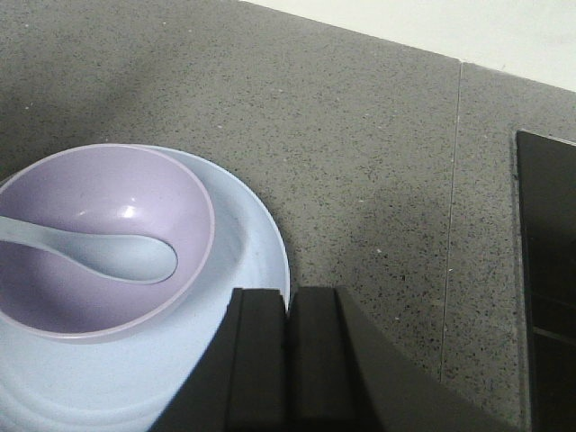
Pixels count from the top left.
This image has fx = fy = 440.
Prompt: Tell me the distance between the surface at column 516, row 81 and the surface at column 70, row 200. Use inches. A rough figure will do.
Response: About 19 inches

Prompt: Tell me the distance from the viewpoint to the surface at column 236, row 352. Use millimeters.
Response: About 86 millimeters

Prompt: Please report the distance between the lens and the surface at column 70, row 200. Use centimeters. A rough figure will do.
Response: About 31 centimeters

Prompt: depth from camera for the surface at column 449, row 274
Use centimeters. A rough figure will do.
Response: About 34 centimeters

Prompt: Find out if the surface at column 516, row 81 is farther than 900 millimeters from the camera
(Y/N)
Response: N

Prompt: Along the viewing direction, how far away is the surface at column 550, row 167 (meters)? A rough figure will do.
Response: About 0.43 meters

